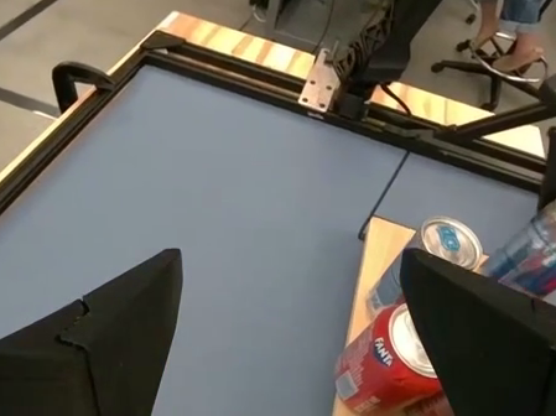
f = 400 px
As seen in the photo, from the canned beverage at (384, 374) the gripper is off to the left.
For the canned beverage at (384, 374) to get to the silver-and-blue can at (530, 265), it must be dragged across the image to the right.
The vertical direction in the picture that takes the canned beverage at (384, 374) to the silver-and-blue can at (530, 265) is up.
